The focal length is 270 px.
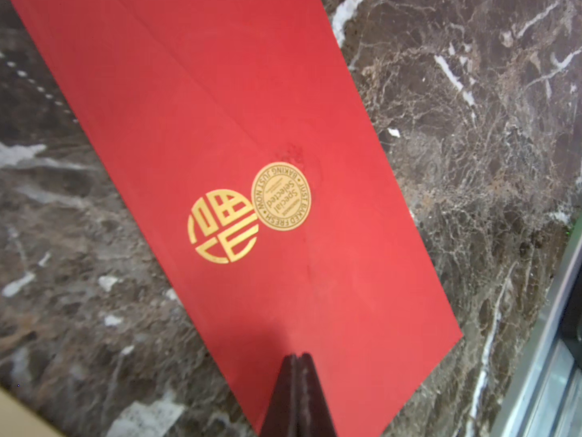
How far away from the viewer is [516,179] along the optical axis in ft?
0.594

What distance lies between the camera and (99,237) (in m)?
0.088

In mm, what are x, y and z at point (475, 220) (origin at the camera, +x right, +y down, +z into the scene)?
(112, 1, 161)

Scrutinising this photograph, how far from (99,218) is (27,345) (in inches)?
1.49

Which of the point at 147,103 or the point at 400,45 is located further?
the point at 400,45

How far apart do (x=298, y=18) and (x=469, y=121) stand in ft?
0.393

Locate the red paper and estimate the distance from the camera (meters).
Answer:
(255, 122), 0.109 meters

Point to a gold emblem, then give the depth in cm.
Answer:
(222, 226), 10.2 cm

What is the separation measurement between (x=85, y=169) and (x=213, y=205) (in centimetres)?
4.0

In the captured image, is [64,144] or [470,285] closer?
[64,144]

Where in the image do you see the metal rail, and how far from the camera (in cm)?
[551,378], 17.8 cm

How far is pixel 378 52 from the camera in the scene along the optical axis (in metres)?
0.139

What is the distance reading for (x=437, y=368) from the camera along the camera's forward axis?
0.460 ft

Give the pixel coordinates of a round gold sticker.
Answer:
(281,196)

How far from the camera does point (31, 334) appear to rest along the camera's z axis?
0.264 feet

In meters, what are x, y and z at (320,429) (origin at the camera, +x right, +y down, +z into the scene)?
(0.007, 0.046, 0.063)

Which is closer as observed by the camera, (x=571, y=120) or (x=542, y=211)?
(x=542, y=211)

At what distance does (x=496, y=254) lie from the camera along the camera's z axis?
16.6cm

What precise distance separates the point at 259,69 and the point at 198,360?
10.7 centimetres

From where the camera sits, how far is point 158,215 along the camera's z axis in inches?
3.71

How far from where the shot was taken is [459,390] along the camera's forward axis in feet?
0.477
